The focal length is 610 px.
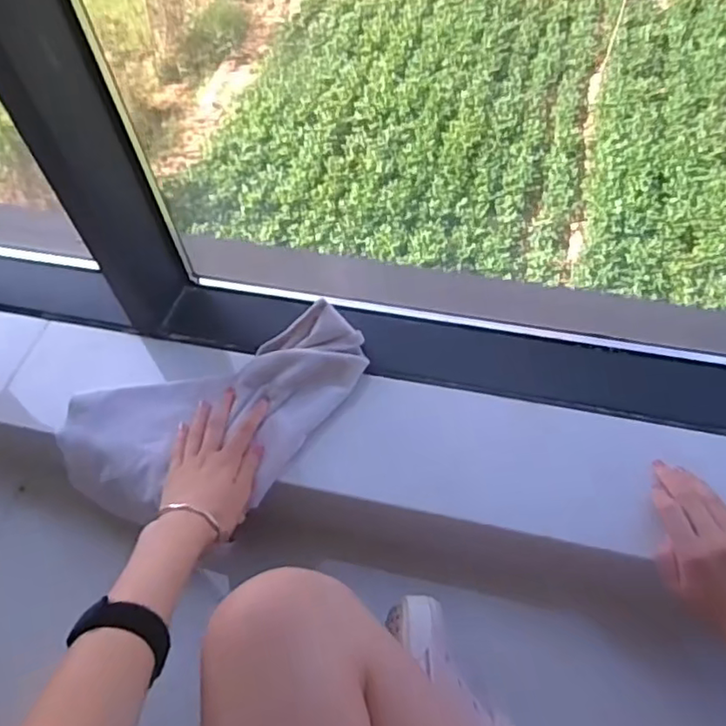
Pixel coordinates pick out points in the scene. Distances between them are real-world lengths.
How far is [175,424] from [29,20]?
1.224 feet

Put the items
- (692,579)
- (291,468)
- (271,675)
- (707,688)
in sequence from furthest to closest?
1. (707,688)
2. (291,468)
3. (692,579)
4. (271,675)

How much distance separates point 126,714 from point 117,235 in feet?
1.439

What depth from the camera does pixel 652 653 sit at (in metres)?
0.727

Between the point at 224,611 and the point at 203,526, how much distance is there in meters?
0.104

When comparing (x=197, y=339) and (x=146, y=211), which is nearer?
(x=146, y=211)

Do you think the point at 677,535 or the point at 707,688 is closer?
the point at 677,535

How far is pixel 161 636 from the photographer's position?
43.3 centimetres

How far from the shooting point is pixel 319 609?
0.431 m

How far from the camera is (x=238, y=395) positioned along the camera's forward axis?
648 millimetres

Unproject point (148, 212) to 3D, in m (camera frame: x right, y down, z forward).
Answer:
(-0.223, -0.156, 0.636)

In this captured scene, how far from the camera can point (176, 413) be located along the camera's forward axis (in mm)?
650

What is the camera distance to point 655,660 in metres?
0.724

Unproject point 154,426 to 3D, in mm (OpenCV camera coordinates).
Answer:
(-217, 66, 636)

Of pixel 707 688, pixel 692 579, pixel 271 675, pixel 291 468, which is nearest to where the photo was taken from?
pixel 271 675

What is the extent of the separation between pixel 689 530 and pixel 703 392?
0.167 metres

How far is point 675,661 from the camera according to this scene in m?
0.711

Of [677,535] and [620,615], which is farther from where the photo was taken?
[620,615]

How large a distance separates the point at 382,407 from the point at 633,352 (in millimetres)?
271

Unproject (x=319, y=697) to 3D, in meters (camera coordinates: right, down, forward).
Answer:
(-0.029, 0.223, 0.408)

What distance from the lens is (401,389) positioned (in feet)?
2.205

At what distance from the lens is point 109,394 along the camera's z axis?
65.5 cm

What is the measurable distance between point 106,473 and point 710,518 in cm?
57.6
